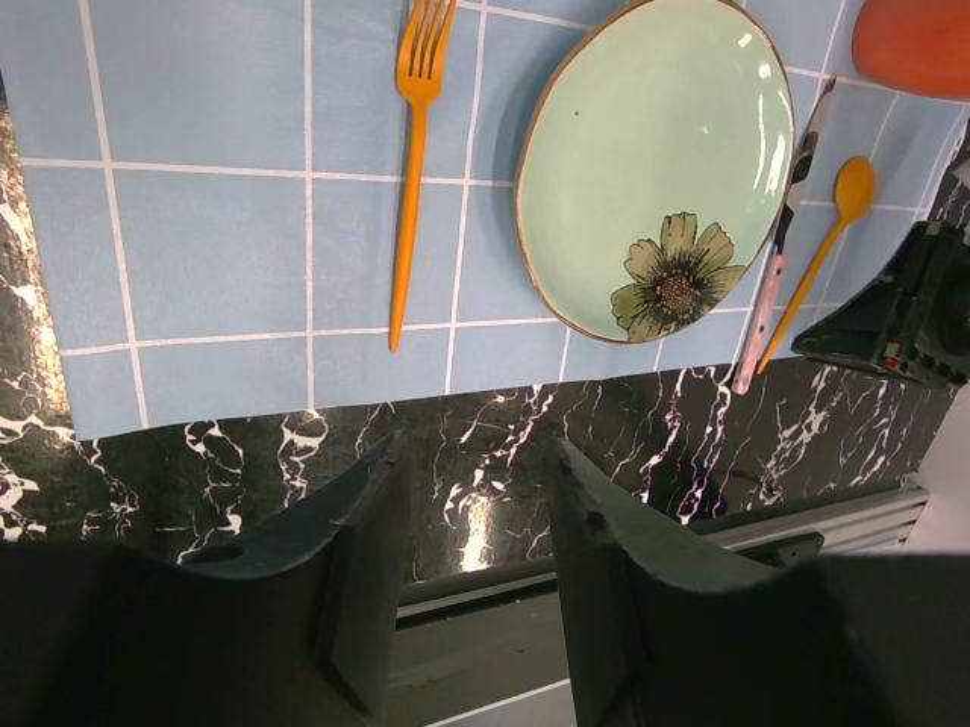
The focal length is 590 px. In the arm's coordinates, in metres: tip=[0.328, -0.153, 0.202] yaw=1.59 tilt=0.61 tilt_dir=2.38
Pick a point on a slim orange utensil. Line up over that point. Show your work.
Slim orange utensil: at (422, 52)
Where the gripper would land: (320, 260)
Error right in the image ≈ 0.057 m
Error up in the image ≈ 0.097 m
Image right, in the arm's axes = (cos(yaw), sin(yaw)) = (cos(1.59), sin(1.59)) = (-0.019, 1.000)
Image up, in the arm's axes = (-sin(yaw), cos(yaw)) = (-1.000, -0.019)
Move = error right · image right + error up · image up = 0.057 · (-0.019, 1.000) + 0.097 · (-1.000, -0.019) = (-0.098, 0.055) m
Target = tip + move = (0.328, -0.153) + (-0.098, 0.055) = (0.230, -0.098) m
Length of the move = √((-0.098)² + 0.055²) = 0.112 m
Lined up already (within 0.02 m)? 0.112 ≥ 0.02, so no
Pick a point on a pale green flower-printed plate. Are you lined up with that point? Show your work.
Pale green flower-printed plate: at (655, 165)
Where the gripper would land: (320, 260)
Error right in the image ≈ 0.201 m
Error up in the image ≈ 0.040 m
Image right, in the arm's axes = (cos(yaw), sin(yaw)) = (cos(1.59), sin(1.59)) = (-0.019, 1.000)
Image up, in the arm's axes = (-sin(yaw), cos(yaw)) = (-1.000, -0.019)
Move = error right · image right + error up · image up = 0.201 · (-0.019, 1.000) + 0.040 · (-1.000, -0.019) = (-0.044, 0.200) m
Target = tip + move = (0.328, -0.153) + (-0.044, 0.200) = (0.284, 0.047) m
Length of the move = √((-0.044)² + 0.200²) = 0.205 m
Lined up (within 0.02 m)? 0.205 ≥ 0.02, so no
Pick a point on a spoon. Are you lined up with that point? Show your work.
Spoon: at (857, 174)
Where the gripper would land: (320, 260)
Error right in the image ≈ 0.398 m
Error up in the image ≈ 0.027 m
Image right, in the arm's axes = (cos(yaw), sin(yaw)) = (cos(1.59), sin(1.59)) = (-0.019, 1.000)
Image up, in the arm's axes = (-sin(yaw), cos(yaw)) = (-1.000, -0.019)
Move = error right · image right + error up · image up = 0.398 · (-0.019, 1.000) + 0.027 · (-1.000, -0.019) = (-0.035, 0.397) m
Target = tip + move = (0.328, -0.153) + (-0.035, 0.397) = (0.293, 0.244) m
Length of the move = √((-0.035)² + 0.397²) = 0.399 m
Lined up (within 0.02 m)? 0.399 ≥ 0.02, so no
